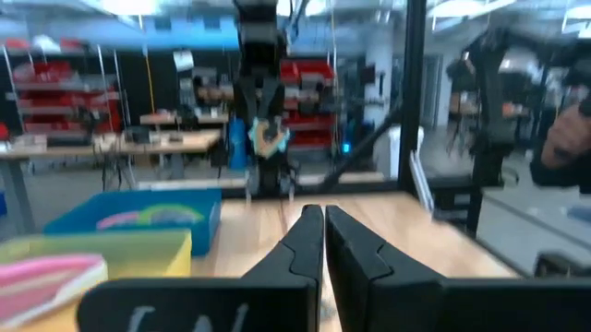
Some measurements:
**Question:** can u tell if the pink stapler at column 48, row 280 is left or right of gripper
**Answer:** left

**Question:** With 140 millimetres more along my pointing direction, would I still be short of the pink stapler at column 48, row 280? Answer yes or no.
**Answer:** yes

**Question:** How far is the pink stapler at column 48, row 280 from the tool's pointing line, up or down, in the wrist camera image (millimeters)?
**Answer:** 196 down

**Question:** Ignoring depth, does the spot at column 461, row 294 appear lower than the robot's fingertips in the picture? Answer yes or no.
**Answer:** yes

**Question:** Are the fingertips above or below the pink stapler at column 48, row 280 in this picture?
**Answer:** above

